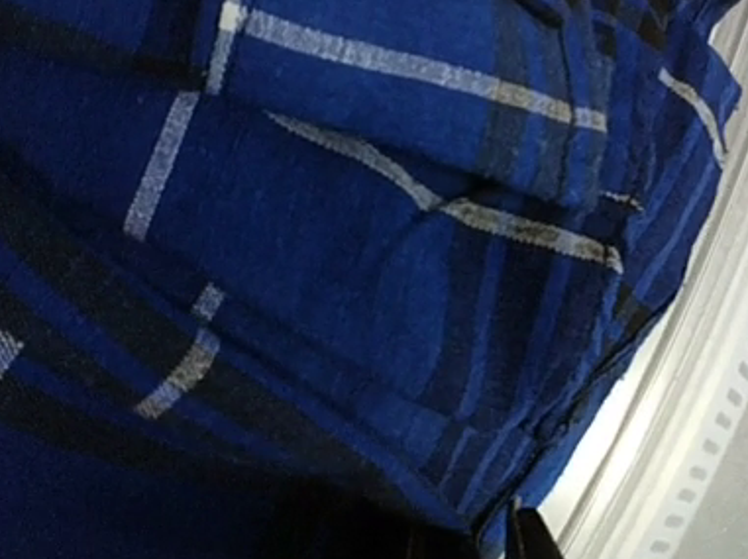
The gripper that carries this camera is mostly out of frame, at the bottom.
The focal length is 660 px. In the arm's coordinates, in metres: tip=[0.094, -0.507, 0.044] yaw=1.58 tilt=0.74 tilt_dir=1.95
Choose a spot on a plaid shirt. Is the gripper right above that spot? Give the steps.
Plaid shirt: pixel (271, 165)
Spot straight below the gripper: (406, 493)
Error right in the image ~ -0.018 m
Error up in the image ~ 0.058 m
Image right, in the arm's axes = (cos(yaw), sin(yaw)) = (cos(1.58), sin(1.58)) = (-0.009, 1.000)
Image up, in the arm's axes = (-sin(yaw), cos(yaw)) = (-1.000, -0.009)
Move = error right * image right + error up * image up = -0.018 * (-0.009, 1.000) + 0.058 * (-1.000, -0.009) = (-0.058, -0.019) m
Target = tip + move = (0.094, -0.507) + (-0.058, -0.019) = (0.036, -0.526) m
Length of the move = sqrt((-0.058)**2 + (-0.019)**2) = 0.061 m
Lined up (within 0.02 m)? 0.061 >= 0.02, so no
